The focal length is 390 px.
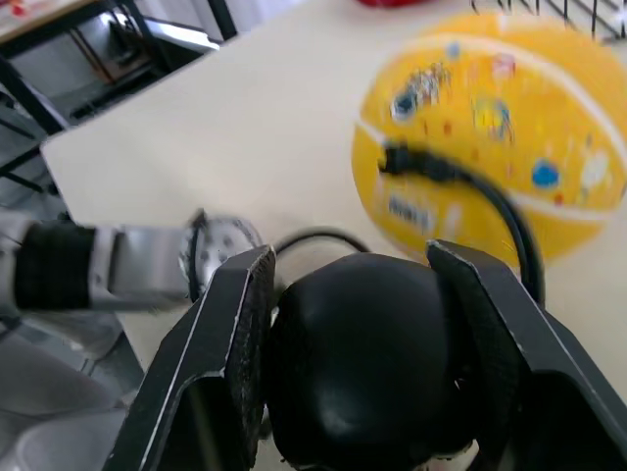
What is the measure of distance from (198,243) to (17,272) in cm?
11.4

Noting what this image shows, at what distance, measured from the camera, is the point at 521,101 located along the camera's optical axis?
19.1cm

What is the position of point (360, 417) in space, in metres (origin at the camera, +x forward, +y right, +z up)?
(0.066, 0.008, -0.032)

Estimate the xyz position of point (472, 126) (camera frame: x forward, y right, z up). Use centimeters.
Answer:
(19.8, 8.2, 5.4)

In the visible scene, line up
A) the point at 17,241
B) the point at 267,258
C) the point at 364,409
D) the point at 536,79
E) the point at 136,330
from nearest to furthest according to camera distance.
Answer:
the point at 364,409 < the point at 267,258 < the point at 536,79 < the point at 17,241 < the point at 136,330

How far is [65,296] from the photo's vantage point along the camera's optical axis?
25.4 cm

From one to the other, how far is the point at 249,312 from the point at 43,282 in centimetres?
24.0

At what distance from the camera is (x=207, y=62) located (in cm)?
73.0

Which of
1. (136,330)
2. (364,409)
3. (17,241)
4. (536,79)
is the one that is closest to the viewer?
(364,409)

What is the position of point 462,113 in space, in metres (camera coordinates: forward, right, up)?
(0.200, 0.078, 0.061)

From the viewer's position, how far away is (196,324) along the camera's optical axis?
65 mm

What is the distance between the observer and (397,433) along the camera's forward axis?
0.065m

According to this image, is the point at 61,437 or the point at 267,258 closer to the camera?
the point at 267,258

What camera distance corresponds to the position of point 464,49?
0.687 ft

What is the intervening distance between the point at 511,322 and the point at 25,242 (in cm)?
28.9

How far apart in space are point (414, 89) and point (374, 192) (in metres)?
0.066

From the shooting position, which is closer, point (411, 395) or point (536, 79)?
point (411, 395)

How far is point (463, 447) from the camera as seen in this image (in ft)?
0.225

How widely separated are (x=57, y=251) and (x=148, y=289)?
6.3 centimetres

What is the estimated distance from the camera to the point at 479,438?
2.76 inches

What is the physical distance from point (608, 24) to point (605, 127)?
0.386 meters

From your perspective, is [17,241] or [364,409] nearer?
[364,409]

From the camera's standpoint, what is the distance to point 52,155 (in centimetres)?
64.8
